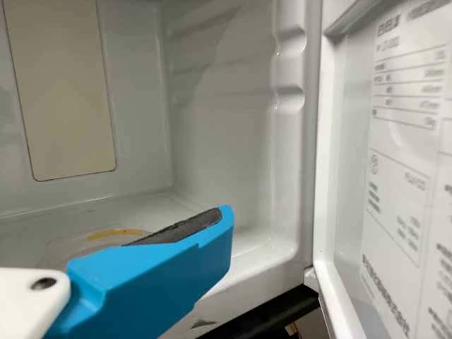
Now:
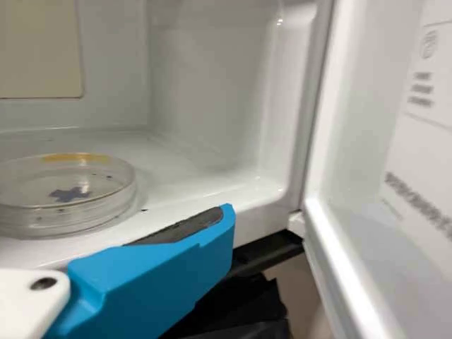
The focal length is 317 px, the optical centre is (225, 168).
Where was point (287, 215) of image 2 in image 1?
[303, 271]
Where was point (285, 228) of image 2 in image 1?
[302, 283]
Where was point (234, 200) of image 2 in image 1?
[251, 259]
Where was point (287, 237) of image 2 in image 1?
[305, 292]
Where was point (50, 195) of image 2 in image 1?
hidden
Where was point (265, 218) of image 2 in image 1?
[281, 277]
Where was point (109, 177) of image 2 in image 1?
hidden
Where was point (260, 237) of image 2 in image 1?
[278, 295]
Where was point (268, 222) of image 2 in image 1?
[285, 280]
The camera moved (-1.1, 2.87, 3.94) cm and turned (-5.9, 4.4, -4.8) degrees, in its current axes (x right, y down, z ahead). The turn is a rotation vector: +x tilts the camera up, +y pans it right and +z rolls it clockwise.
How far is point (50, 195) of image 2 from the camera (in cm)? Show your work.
Same point in image 1: hidden, so can't triangulate
Depth ≈ 22.6 cm
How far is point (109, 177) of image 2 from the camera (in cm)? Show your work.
Same point in image 1: hidden, so can't triangulate
Depth ≈ 25.8 cm
